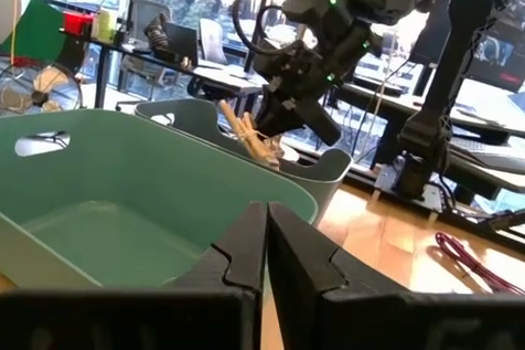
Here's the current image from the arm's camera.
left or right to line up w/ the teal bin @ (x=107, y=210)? Looks like left.
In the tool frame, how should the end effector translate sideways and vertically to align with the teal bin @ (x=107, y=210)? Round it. Shift 16 centimetres to the left and 16 centimetres down.
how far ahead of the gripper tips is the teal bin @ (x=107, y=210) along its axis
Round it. Looks like 29 centimetres.
